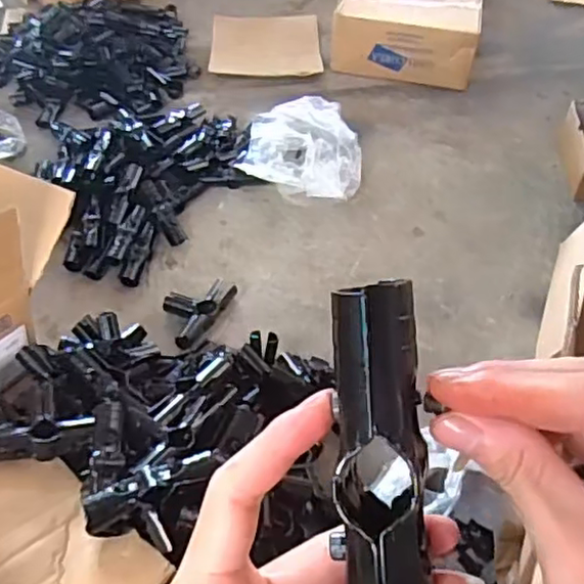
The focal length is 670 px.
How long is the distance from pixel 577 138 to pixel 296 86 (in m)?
0.629

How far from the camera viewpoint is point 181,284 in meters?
1.075

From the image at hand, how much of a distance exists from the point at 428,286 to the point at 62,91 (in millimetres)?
864

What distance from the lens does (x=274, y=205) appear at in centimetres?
122.9

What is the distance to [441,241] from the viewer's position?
1191mm

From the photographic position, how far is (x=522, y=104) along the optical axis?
5.149 ft

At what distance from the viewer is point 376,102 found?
153.0 cm

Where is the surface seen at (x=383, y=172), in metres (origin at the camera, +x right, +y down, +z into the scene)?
(0.186, -0.245, 1.359)

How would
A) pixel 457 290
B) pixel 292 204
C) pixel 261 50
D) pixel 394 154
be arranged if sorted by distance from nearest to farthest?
pixel 457 290
pixel 292 204
pixel 394 154
pixel 261 50

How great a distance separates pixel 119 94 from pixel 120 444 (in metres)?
0.929

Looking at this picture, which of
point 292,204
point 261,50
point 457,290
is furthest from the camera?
point 261,50

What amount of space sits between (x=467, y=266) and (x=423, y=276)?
10.7cm

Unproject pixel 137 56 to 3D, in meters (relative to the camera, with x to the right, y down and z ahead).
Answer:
(-0.349, -0.532, 1.495)

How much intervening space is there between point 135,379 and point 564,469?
69.4 cm

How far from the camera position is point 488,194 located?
1287mm

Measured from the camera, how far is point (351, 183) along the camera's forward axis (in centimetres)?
126.7

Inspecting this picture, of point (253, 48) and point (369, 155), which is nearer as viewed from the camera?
point (369, 155)

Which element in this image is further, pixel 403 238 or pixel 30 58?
pixel 30 58

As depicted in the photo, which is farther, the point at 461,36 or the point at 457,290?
the point at 461,36

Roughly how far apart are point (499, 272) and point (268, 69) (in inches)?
30.72

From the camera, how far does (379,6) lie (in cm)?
156.3

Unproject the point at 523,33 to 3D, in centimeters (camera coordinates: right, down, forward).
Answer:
(65.3, -73.1, 186.1)

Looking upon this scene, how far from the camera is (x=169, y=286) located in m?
1.072
